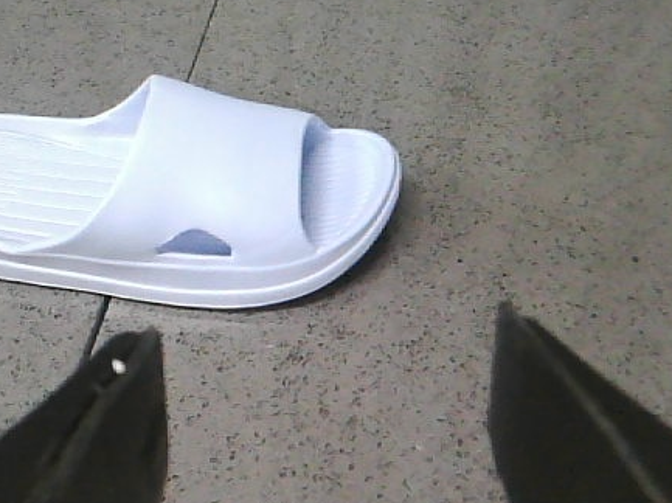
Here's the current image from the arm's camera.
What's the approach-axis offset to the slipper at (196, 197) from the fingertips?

20 cm

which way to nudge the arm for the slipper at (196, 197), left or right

left

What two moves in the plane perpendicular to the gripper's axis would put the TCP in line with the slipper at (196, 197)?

left 5 cm, down 5 cm

